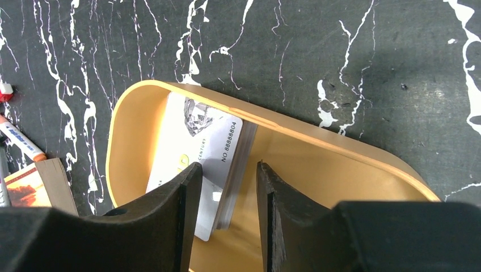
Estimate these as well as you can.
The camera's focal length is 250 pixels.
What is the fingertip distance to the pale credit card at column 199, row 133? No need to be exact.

approximately 3 cm

